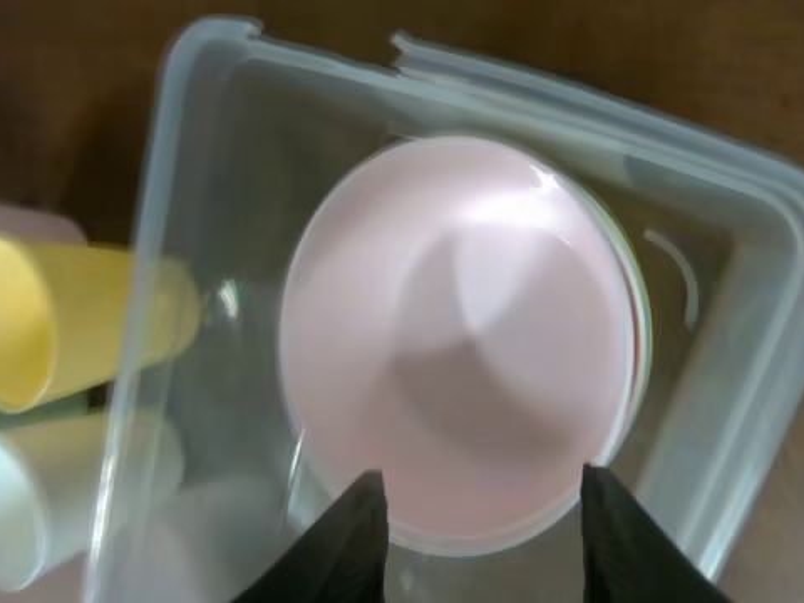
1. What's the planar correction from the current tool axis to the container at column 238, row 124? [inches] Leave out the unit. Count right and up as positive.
(-3.2, 1.9)
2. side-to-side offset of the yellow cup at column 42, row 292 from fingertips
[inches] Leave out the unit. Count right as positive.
-7.1
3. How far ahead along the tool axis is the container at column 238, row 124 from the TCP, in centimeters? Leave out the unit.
12.3
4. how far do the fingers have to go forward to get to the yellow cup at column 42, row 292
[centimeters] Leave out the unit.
13.2
